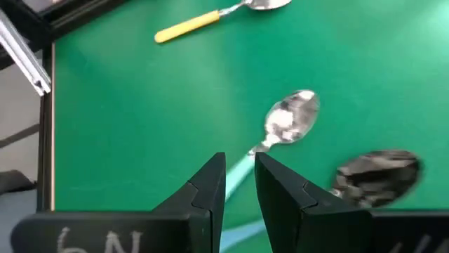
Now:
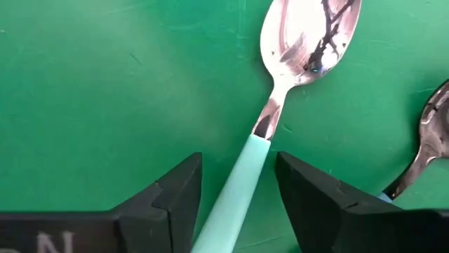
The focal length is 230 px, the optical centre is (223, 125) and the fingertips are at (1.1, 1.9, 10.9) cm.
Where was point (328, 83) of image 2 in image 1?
[296, 149]
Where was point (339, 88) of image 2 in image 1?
[302, 153]
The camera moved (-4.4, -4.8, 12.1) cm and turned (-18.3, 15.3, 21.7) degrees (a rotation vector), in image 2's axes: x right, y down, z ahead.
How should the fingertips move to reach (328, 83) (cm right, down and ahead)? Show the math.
Match in image 1: (296, 149)
Lens distortion: small
With the camera's turn undone = (296, 149) rotated by (18.3, -15.3, -21.7) degrees = (224, 59)
Parallax in x = 224 - 328 = -104 px
Pixels from centre = 224 - 223 = 1 px
Depth = (focal length × move right - pixels from centre × move ahead) / parallax = (230 × (-4.4) - 1 × 12.1) / (-104) = (-1012 - 12.1) / (-104) = -1024.1 / (-104) = 9.8 cm
Right of the camera = (x - centre x) × depth / focal length = (328 - 223) × 9.8 / 230 = 4.5 cm
Down from the camera = (y - centre y) × depth / focal length = (83 - 125) × 9.8 / 230 = -1.8 cm
From the fingertips = (right, down, depth) - fingertips = (4.5, -1.8, 9.8) - (1.1, 1.9, 10.9) = (3.4, -3.7, -1.1) cm
Between the fingers? no
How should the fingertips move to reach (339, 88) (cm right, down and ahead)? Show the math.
Match in image 1: (302, 153)
Lens distortion: small
With the camera's turn undone = (302, 153) rotated by (18.3, -15.3, -21.7) degrees = (231, 61)
Parallax in x = 231 - 339 = -108 px
Pixels from centre = 231 - 223 = 8 px
Depth = (focal length × move right - pixels from centre × move ahead) / parallax = (230 × (-4.4) - 8 × 12.1) / (-108) = (-1012 - 96.8) / (-108) = -1108.8 / (-108) = 10.3 cm
Right of the camera = (x - centre x) × depth / focal length = (339 - 223) × 10.3 / 230 = 5.2 cm
Down from the camera = (y - centre y) × depth / focal length = (88 - 125) × 10.3 / 230 = -1.7 cm
From the fingertips = (right, down, depth) - fingertips = (5.2, -1.7, 10.3) - (1.1, 1.9, 10.9) = (4.1, -3.6, -0.6) cm
Between the fingers? no
